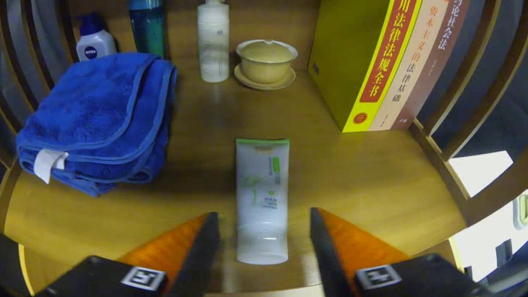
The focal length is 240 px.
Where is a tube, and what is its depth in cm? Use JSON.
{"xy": [262, 199], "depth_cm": 17.7}
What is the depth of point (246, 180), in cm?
19.6
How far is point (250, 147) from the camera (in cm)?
22.8
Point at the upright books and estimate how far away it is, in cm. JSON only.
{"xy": [387, 35], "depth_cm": 18.9}
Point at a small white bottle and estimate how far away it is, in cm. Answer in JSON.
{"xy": [94, 44], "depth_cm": 26.3}
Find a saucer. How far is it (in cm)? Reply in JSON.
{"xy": [273, 86], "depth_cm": 33.2}
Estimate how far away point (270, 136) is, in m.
0.272
